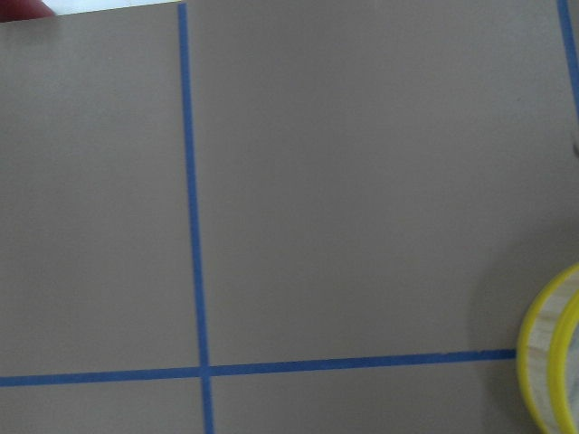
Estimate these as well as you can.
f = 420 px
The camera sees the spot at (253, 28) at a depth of 45.5 cm.
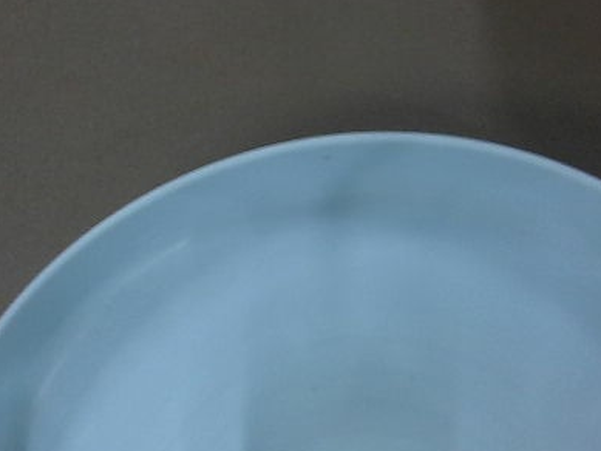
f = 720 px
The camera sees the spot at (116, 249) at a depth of 13.8 cm.
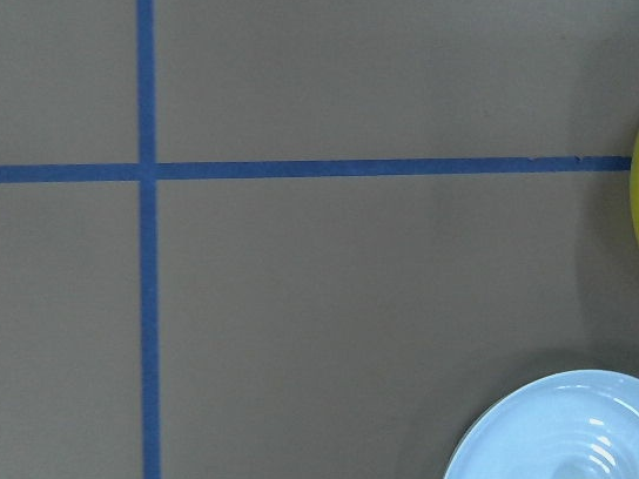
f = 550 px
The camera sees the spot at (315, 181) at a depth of 32.8 cm.
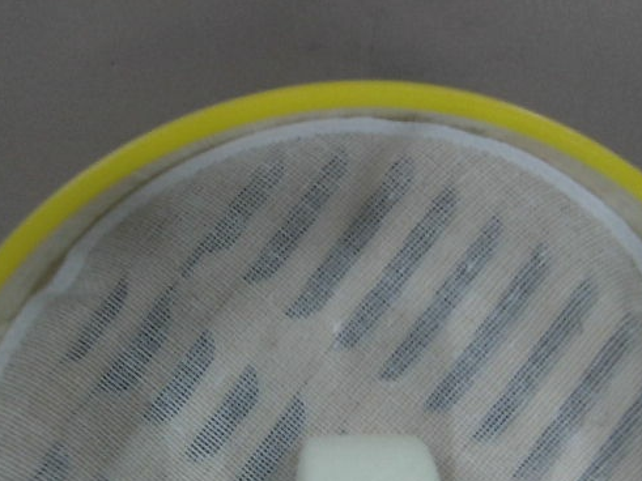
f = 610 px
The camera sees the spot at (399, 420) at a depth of 17.2 cm.
